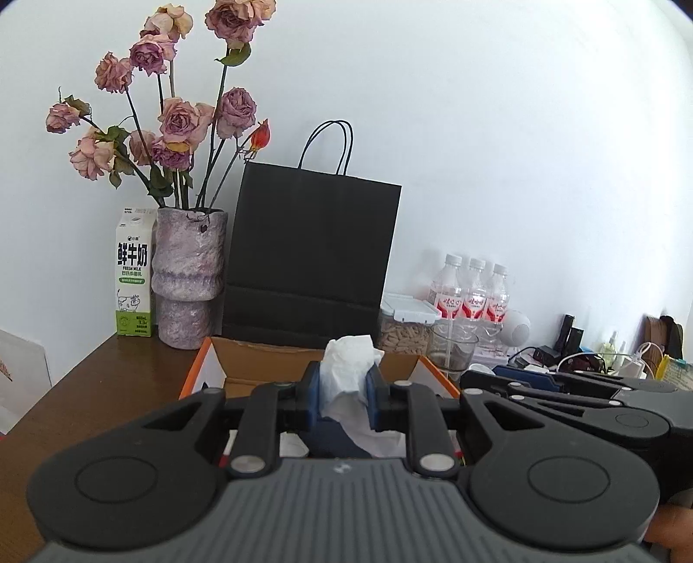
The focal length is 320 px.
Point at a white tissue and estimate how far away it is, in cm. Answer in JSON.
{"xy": [350, 356], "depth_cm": 13.5}
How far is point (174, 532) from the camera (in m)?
0.036
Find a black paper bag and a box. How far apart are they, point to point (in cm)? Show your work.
Black paper bag: pixel (311, 239), depth ≈ 50.0 cm
Box: pixel (133, 231), depth ≈ 46.9 cm
Offset across the image ≈ 31.4 cm
Depth offset = 50.0 - 46.9 = 3.1 cm
Total distance = sqrt(offset across the image^2 + depth offset^2) = sqrt(31.4^2 + 3.1^2) = 31.6 cm
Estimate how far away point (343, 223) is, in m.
0.498
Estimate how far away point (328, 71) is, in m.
0.528
